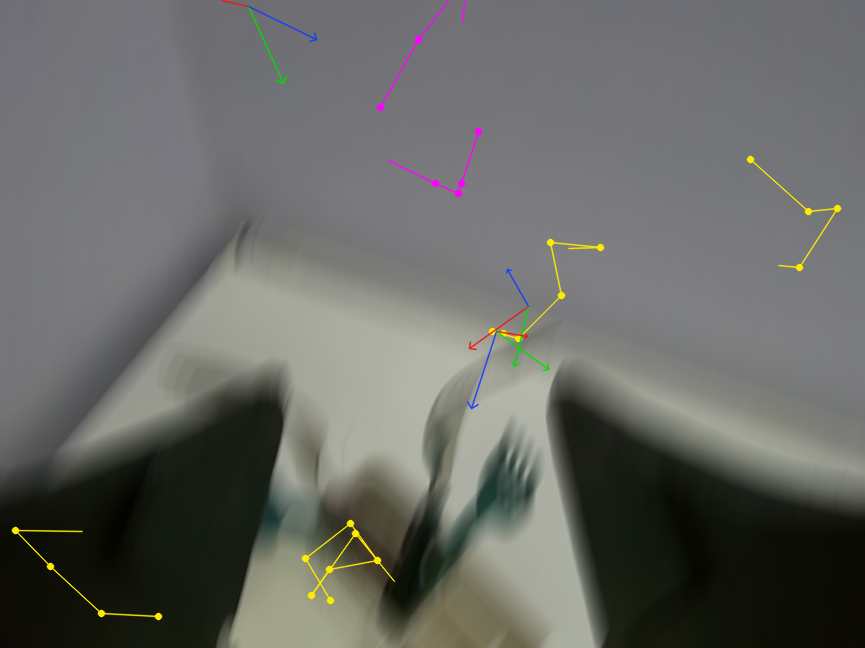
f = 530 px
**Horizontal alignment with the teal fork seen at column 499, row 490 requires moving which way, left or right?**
Right, I think.

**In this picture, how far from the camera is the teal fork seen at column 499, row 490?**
Somewhere near 8.1 inches.

